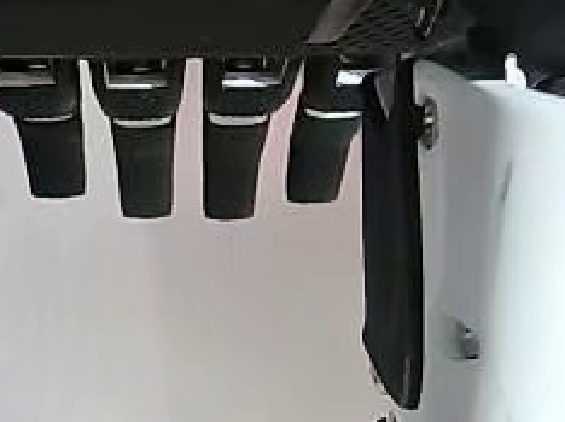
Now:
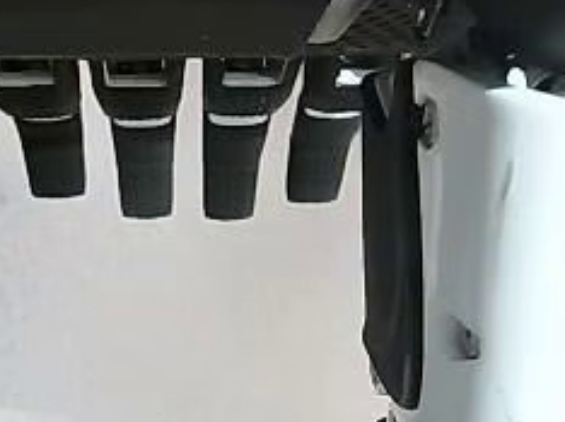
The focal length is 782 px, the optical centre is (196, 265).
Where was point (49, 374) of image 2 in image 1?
out of view
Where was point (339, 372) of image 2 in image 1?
out of view
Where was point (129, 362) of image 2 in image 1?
out of view
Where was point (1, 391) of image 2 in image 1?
out of view
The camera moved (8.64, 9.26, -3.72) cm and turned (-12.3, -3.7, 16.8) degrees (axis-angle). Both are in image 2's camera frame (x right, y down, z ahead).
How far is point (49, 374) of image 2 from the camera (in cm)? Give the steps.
In image 1: out of view, so can't triangulate
Depth by eye ≈ 65.5 cm
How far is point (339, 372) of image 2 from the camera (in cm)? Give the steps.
In image 1: out of view, so can't triangulate
Depth by eye ≈ 90.5 cm
